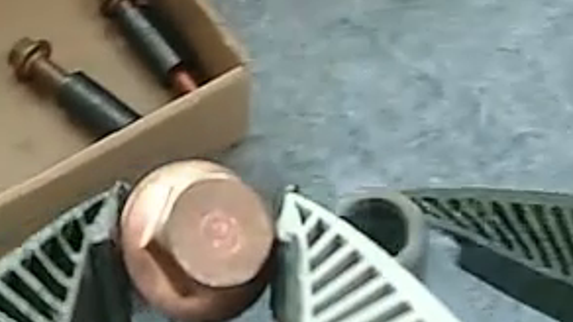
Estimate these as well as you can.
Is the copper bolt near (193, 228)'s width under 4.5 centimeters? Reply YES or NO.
YES

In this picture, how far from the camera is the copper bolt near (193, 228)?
0.12 meters

